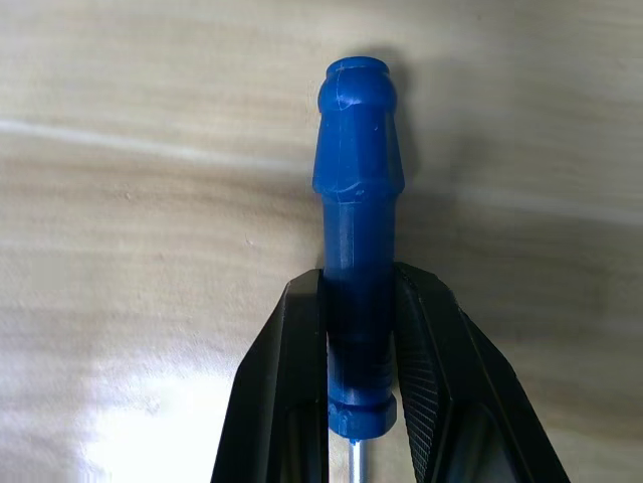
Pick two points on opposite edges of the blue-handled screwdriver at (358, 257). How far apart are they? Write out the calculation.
Physical size ≈ 8.8 cm
Edge pixels: (358, 57), (358, 439)
Size in the image = 439 - 57 = 382 px
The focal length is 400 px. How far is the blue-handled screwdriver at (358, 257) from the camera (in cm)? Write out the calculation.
Depth = focal length * physical size / size in the image = 400 * 8.8 / 382 = 9.2 cm
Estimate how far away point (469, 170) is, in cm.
10.5
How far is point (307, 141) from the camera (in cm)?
10.8
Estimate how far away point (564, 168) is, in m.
0.10
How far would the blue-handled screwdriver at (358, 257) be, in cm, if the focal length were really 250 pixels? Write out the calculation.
Depth = focal length * physical size / size in the image = 250 * 8.8 / 382 = 5.8 cm
